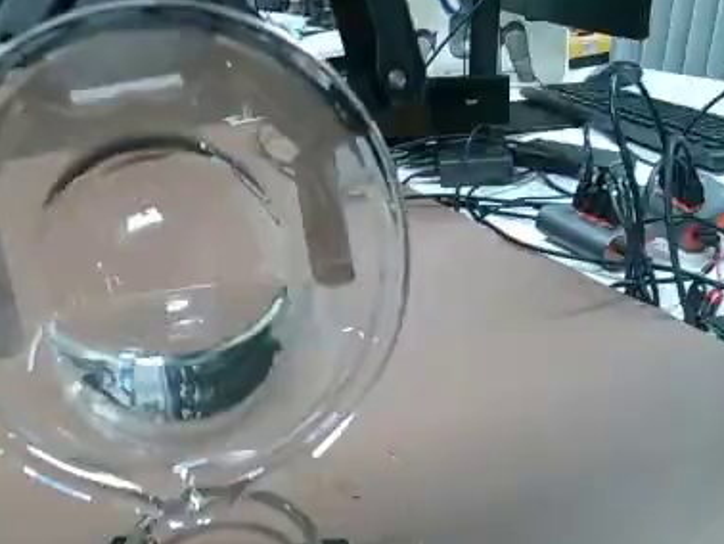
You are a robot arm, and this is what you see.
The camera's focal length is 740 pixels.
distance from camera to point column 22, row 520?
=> 383 mm
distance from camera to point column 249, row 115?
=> 180 mm
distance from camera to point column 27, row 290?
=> 166 mm
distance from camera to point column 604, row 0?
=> 970 mm
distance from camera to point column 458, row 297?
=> 621 mm
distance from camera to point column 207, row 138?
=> 181 mm
